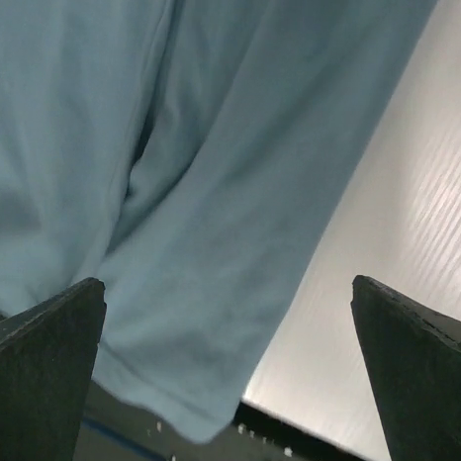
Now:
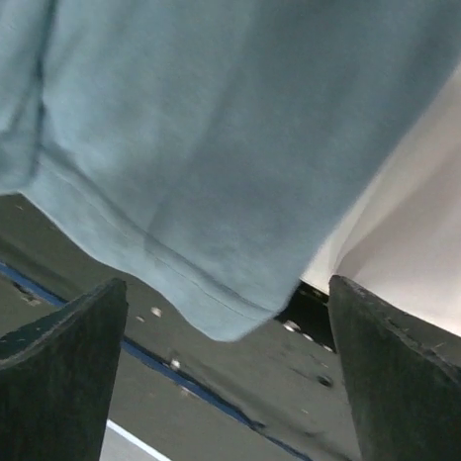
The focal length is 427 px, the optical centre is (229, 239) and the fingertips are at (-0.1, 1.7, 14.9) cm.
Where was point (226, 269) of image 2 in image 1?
[197, 399]
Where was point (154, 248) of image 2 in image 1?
[156, 390]
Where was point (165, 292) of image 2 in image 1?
[164, 415]
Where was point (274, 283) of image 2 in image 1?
[225, 405]
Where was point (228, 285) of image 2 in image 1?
[199, 408]
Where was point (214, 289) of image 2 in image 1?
[192, 410]
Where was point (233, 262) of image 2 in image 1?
[201, 395]
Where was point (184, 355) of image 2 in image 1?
[179, 455]
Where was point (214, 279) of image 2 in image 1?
[191, 405]
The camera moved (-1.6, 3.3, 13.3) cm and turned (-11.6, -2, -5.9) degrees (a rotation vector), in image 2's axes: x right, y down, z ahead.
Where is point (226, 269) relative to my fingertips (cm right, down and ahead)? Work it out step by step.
In image 1: (197, 399)
Lens distortion: small, but the shift is too small to rely on once the turn is undone
Estimated depth ≈ 14.9 cm
Right of the camera = (x − centre x) × depth ÷ focal length = (226 − 229) × 14.9 ÷ 427 = -0.1 cm
Down from the camera = (y − centre y) × depth ÷ focal length = (269 − 239) × 14.9 ÷ 427 = 1.0 cm
From the fingertips = (right, down, depth) − fingertips = (-0.1, 1.0, 14.9) − (-0.1, 1.7, 14.9) = (0.0, -0.7, 0.0) cm
Would the fingertips close on that exact spot? yes
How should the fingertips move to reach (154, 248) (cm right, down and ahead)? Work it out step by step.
In image 1: (156, 390)
Lens distortion: small
With the camera's turn undone = (156, 390) rotated by (11.6, 2, 5.9) degrees = (164, 291)
Disparity in y = 291 − 248 = 43 px
Pixels from centre = 291 − 239 = 52 px
Depth = (focal length × move down − pixels from centre × move ahead) ÷ disparity = (427 × 3.3 − 52 × 13.3) ÷ 43 = (1409.1 − 691.6) ÷ 43 = 717.5 ÷ 43 = 16.7 cm
Right of the camera = (x − centre x) × depth ÷ focal length = (154 − 229) × 16.7 ÷ 427 = -2.9 cm
Down from the camera = (y − centre y) × depth ÷ focal length = (248 − 239) × 16.7 ÷ 427 = 0.4 cm
From the fingertips = (right, down, depth) − fingertips = (-2.9, 0.4, 16.7) − (-0.1, 1.7, 14.9) = (-2.8, -1.3, 1.8) cm
Would the fingertips close on that exact spot? no
